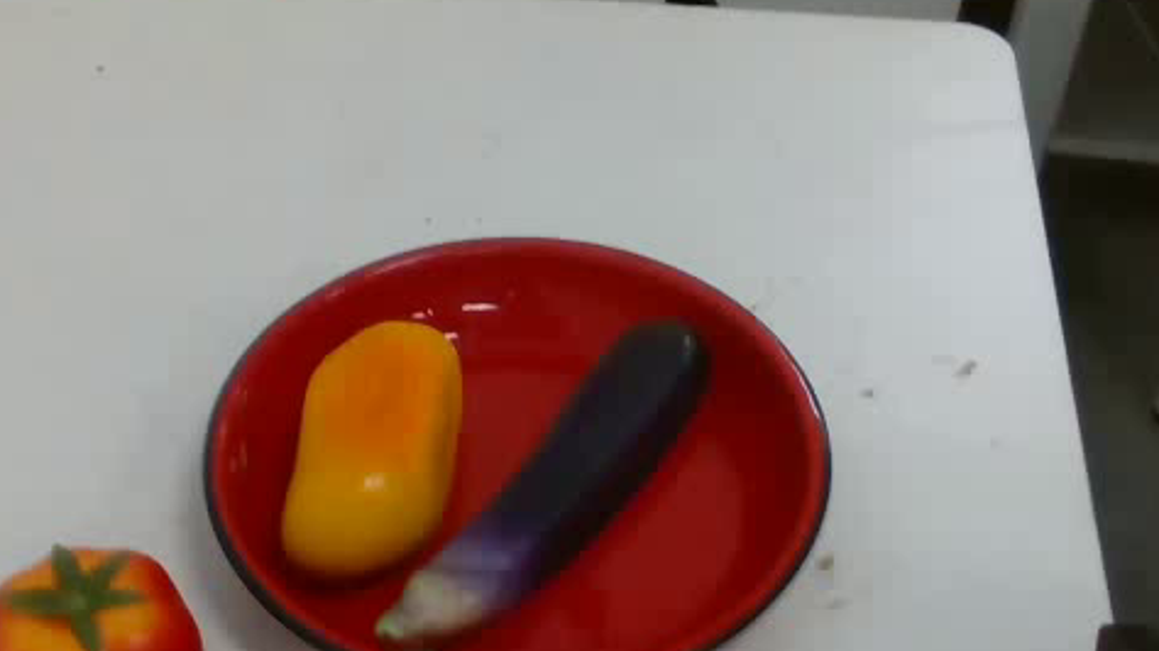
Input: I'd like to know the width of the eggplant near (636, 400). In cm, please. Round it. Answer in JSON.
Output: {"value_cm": 4}
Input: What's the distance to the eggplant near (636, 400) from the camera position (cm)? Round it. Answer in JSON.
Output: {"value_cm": 57}
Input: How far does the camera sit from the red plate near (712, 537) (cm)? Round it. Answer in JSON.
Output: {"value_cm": 57}
